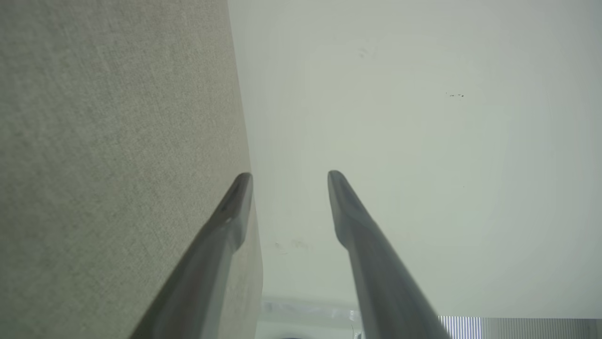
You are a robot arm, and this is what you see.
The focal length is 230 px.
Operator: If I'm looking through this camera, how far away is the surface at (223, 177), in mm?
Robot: The depth is 309mm.
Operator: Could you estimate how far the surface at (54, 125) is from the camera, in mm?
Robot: I'd say 106mm.
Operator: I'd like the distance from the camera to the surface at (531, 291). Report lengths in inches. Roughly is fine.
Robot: It's 37in away.
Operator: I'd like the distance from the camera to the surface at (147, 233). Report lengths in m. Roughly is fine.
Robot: Close to 0.17m.
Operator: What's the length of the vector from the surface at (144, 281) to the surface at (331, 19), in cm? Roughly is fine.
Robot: Straight line: 57cm.
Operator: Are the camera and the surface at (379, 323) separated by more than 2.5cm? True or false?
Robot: true
